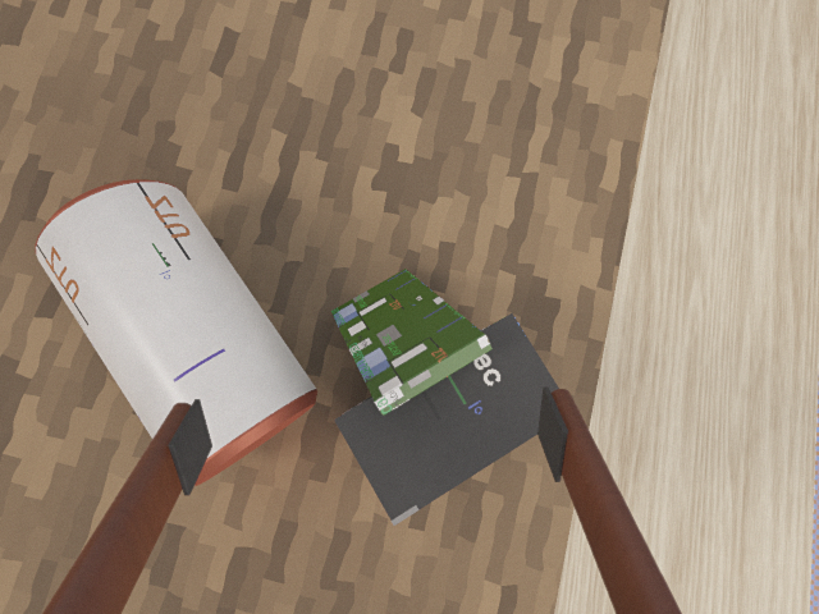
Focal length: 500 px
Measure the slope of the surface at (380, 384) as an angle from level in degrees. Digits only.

59

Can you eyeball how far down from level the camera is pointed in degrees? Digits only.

81

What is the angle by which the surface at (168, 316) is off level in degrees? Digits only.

11

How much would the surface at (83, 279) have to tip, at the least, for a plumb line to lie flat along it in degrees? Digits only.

67

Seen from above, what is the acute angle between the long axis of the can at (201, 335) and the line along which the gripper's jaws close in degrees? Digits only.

56

